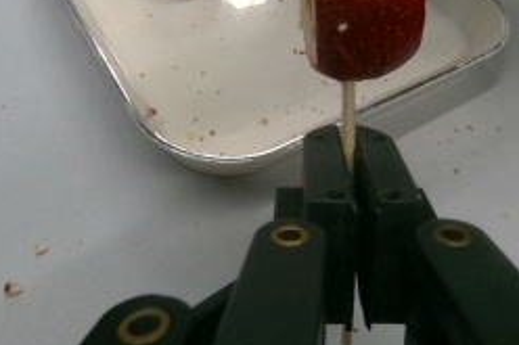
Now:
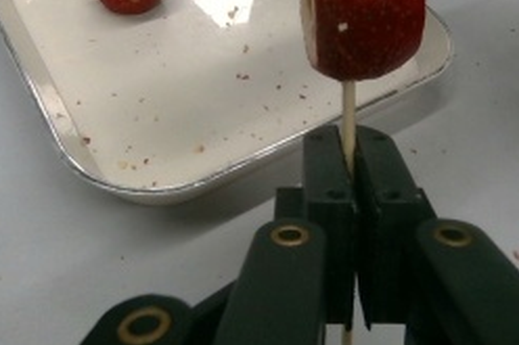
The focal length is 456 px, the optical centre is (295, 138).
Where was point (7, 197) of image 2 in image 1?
[81, 165]
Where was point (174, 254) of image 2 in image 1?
[246, 222]
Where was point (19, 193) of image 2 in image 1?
[92, 161]
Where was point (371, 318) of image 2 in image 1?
on the gripper
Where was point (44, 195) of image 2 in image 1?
[117, 164]
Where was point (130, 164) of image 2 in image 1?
[197, 135]
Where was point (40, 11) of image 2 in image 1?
out of view
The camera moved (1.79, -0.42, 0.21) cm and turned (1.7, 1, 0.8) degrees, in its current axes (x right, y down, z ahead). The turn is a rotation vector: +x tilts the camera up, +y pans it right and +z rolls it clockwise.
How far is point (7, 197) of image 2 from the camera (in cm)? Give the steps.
Same point in image 1: (81, 165)
Lens distortion: small
Corrected for the turn = (81, 165) rotated by (-1.7, -1, -0.8) degrees = (71, 182)
Parallax in x = 71 − 7 = 64 px
Pixels from centre = 71 − 295 = -224 px
Depth = (focal length × move right − pixels from centre × move ahead) / parallax = (456 × 1.79 − (-224) × 0.21) / 64 = (816.24 − (-47.04)) / 64 = 863.28 / 64 = 13.5 cm
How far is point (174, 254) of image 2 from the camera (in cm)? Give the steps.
Same point in image 1: (246, 222)
Lens distortion: small
Corrected for the turn = (246, 222) rotated by (-1.7, -1, -0.8) degrees = (239, 237)
Parallax in x = 239 − 174 = 65 px
Pixels from centre = 239 − 295 = -56 px
Depth = (focal length × move right − pixels from centre × move ahead) / parallax = (456 × 1.79 − (-56) × 0.21) / 65 = (816.24 − (-11.76)) / 65 = 828 / 65 = 12.7 cm
